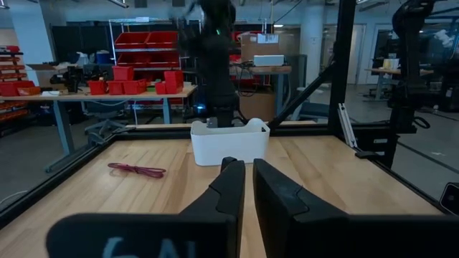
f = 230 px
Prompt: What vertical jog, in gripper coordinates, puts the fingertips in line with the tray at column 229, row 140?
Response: Shift 0.151 metres down.

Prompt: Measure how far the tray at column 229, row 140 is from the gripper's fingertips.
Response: Something like 0.440 metres.

